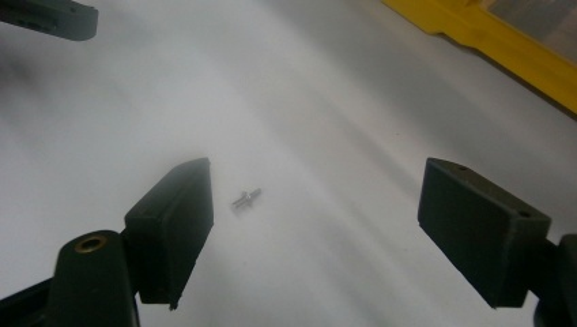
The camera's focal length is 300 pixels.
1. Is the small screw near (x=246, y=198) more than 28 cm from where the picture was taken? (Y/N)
N.
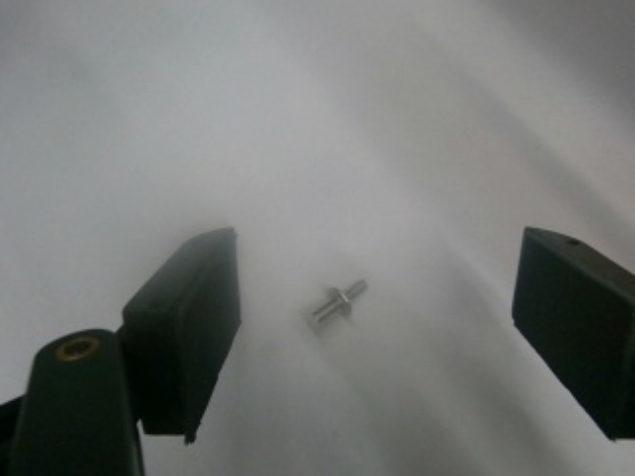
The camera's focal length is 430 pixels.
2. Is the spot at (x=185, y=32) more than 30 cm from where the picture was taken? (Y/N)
N.
